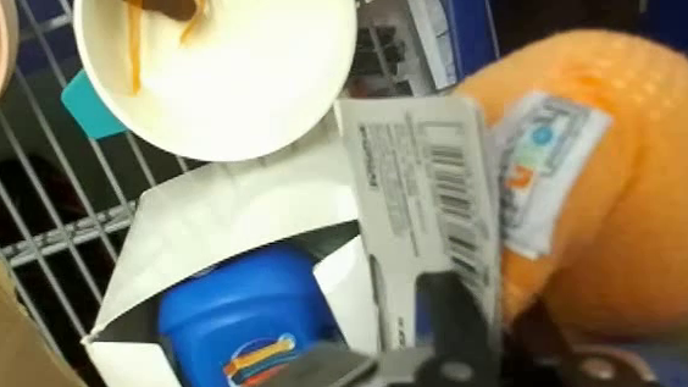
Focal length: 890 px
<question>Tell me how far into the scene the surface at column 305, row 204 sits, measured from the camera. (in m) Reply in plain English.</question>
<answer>0.380 meters, roughly.</answer>
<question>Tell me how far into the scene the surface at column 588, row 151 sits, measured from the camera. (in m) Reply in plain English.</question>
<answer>0.158 meters, roughly.</answer>
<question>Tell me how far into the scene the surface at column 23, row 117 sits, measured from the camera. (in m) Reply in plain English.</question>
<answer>0.478 meters, roughly.</answer>
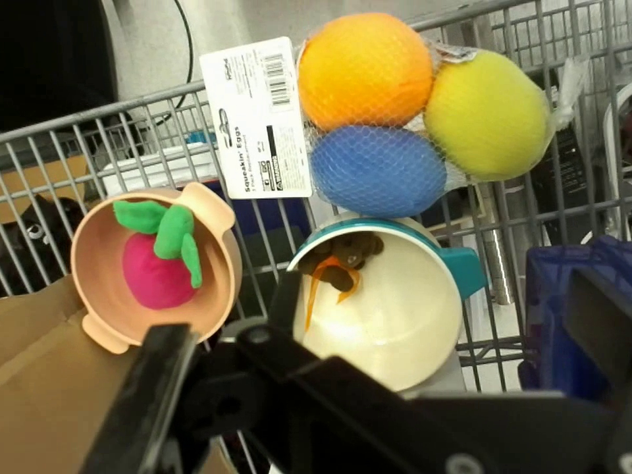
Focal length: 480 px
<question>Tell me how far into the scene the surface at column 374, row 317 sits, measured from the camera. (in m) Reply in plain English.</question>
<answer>0.376 meters, roughly.</answer>
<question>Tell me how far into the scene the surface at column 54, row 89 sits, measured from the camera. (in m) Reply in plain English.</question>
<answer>0.890 meters, roughly.</answer>
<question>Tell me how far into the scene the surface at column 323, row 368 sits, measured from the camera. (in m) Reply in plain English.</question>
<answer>0.095 meters, roughly.</answer>
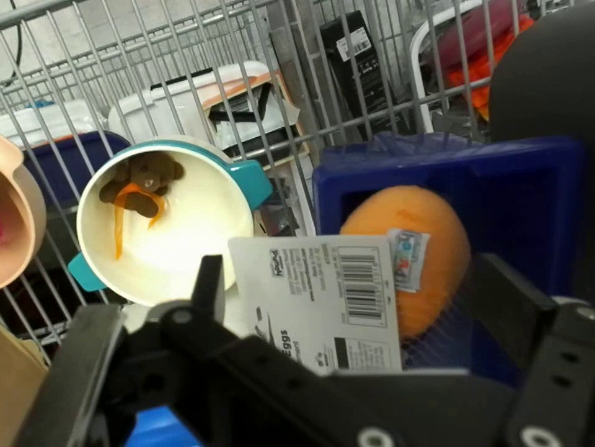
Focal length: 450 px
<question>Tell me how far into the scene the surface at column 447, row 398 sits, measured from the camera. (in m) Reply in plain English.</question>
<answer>0.092 meters, roughly.</answer>
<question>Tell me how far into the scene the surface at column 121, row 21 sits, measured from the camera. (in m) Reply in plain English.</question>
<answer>0.956 meters, roughly.</answer>
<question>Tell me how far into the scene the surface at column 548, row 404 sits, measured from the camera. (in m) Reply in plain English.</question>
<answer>0.081 meters, roughly.</answer>
